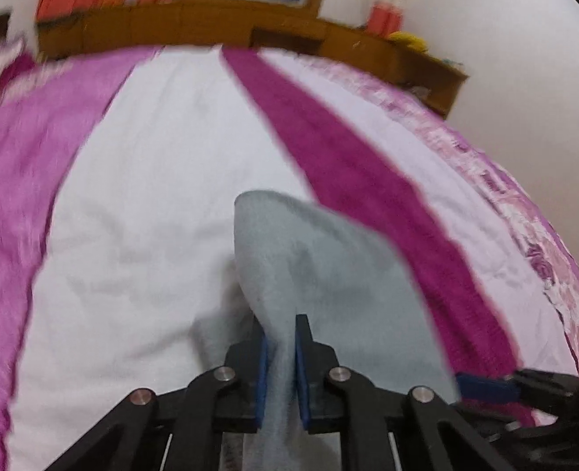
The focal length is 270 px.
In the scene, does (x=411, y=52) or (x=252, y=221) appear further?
(x=411, y=52)

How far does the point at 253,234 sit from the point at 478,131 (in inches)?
80.02

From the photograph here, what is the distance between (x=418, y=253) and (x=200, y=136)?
1.033 feet

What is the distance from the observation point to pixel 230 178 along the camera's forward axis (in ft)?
0.952

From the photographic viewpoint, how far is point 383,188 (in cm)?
34.3

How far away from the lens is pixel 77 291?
161 millimetres

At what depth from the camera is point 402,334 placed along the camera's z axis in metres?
0.160

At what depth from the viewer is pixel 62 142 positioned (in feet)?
0.936

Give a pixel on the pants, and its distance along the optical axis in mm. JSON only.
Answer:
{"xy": [332, 268], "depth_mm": 166}

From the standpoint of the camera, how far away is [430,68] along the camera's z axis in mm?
1620

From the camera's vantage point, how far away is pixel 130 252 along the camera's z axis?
0.198 metres

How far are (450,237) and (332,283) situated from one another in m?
0.237

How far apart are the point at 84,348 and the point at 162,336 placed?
6.1cm

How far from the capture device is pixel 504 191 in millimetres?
492

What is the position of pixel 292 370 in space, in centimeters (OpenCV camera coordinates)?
(0.2, 5.0, 9.1)

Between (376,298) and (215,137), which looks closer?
(376,298)

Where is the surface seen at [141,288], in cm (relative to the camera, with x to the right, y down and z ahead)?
(-11.1, 3.9, 17.8)

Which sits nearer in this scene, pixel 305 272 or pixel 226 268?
pixel 305 272
